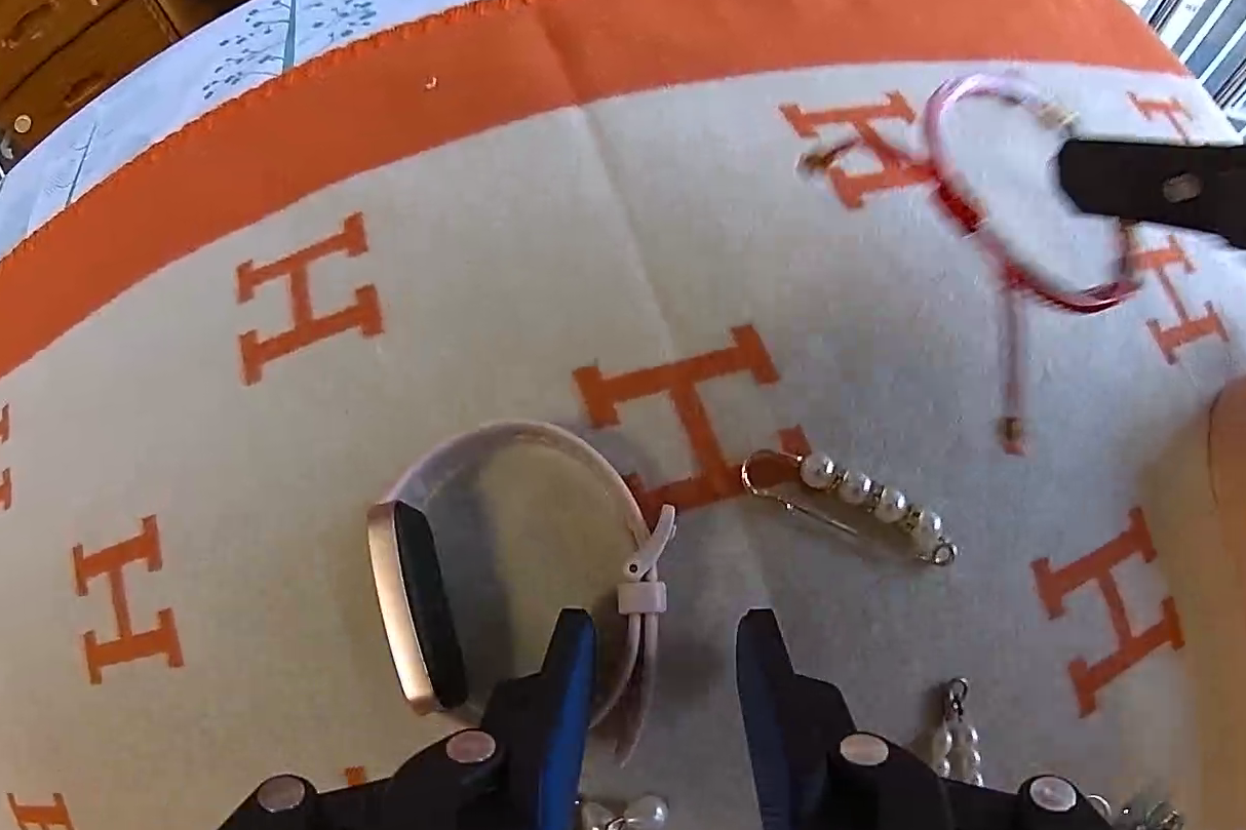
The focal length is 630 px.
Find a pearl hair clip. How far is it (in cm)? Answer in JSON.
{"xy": [867, 509], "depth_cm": 13.8}
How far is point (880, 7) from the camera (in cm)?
18.2
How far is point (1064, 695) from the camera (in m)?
0.128
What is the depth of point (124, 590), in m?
0.133
